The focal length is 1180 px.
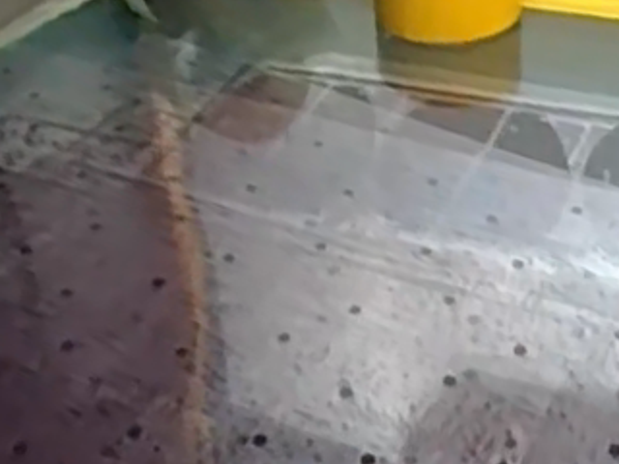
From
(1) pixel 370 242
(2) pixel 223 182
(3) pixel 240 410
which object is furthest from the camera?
(2) pixel 223 182

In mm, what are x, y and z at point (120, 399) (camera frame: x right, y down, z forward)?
(-74, 66, 481)

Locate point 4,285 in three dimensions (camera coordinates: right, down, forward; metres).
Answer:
(-0.143, 0.025, 0.576)

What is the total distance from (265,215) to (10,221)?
0.437 ft

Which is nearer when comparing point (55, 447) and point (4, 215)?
point (55, 447)

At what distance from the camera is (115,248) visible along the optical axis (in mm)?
573

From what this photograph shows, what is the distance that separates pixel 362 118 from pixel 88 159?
14.7 cm

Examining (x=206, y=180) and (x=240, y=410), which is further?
(x=206, y=180)

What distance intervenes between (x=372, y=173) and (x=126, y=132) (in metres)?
0.143

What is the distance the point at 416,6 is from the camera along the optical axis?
72.9cm

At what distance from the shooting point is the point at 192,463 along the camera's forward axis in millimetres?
445

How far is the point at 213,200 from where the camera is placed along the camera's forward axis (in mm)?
594

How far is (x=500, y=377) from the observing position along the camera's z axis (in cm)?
46.4

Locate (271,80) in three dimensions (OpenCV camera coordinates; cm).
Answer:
(-2.2, -8.8, 68.6)

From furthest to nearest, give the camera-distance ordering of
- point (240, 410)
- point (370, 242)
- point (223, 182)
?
1. point (223, 182)
2. point (370, 242)
3. point (240, 410)

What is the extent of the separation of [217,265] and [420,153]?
0.131 meters

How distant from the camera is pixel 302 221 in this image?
0.566 m

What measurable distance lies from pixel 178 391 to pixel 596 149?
0.254 metres

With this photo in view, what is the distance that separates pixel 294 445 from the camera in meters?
0.444

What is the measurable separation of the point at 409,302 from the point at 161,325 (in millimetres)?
107

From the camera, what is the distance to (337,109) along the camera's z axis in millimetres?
653

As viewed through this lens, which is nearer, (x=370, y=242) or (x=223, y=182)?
(x=370, y=242)

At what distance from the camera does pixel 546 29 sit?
0.756 m
